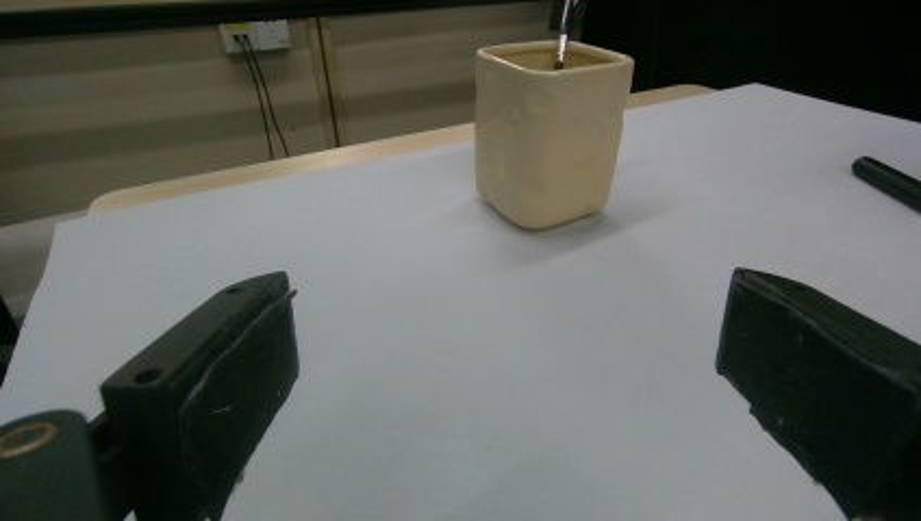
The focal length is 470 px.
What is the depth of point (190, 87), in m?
1.214
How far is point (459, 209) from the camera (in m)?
0.357
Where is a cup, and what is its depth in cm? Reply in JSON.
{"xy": [548, 111], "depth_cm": 27.3}
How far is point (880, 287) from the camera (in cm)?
27.6
